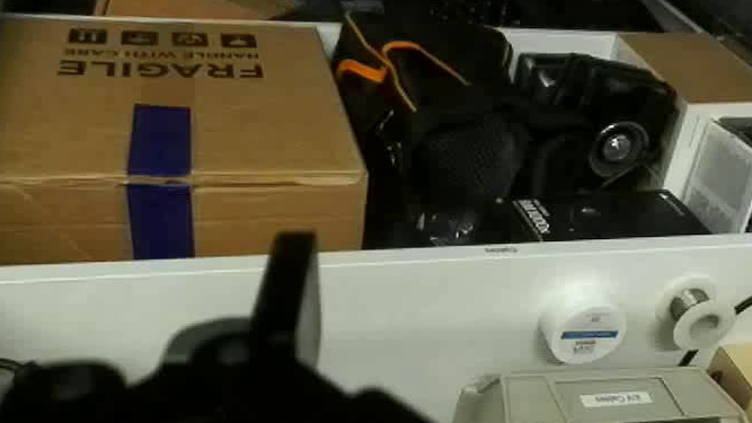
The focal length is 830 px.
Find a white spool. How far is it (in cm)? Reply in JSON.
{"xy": [693, 314], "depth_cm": 69.0}
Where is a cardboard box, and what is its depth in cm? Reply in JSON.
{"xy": [157, 148], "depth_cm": 67.2}
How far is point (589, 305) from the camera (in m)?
0.668
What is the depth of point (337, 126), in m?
0.747
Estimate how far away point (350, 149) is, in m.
0.716
